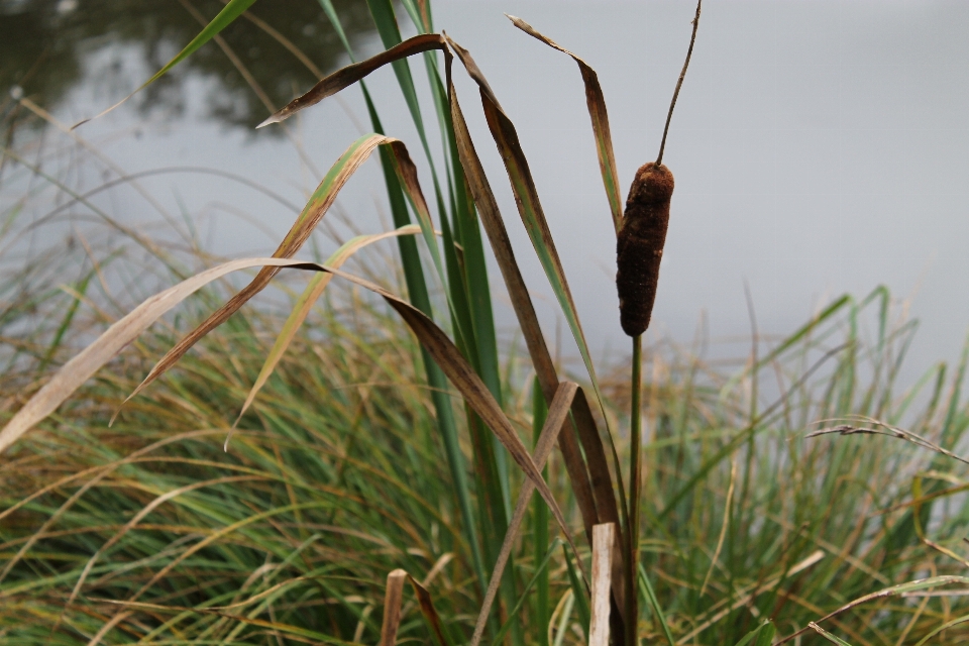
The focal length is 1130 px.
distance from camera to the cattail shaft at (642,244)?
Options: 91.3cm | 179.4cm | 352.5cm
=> 91.3cm
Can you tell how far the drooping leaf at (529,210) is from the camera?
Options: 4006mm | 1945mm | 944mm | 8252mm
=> 944mm
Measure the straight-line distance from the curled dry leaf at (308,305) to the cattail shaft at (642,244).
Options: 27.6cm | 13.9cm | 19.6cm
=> 27.6cm
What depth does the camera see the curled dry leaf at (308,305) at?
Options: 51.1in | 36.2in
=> 36.2in
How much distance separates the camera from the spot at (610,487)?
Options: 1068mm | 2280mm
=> 1068mm
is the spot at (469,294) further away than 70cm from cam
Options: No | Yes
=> Yes
